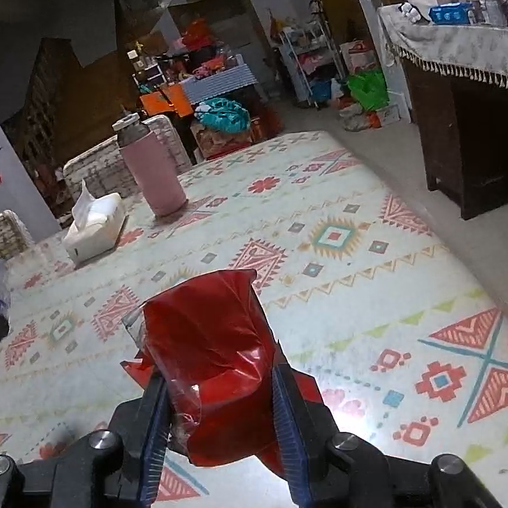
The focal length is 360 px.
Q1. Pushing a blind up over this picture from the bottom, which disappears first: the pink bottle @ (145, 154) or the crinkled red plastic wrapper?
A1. The crinkled red plastic wrapper

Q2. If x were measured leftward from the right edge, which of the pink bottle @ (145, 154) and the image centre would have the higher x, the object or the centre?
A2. The object

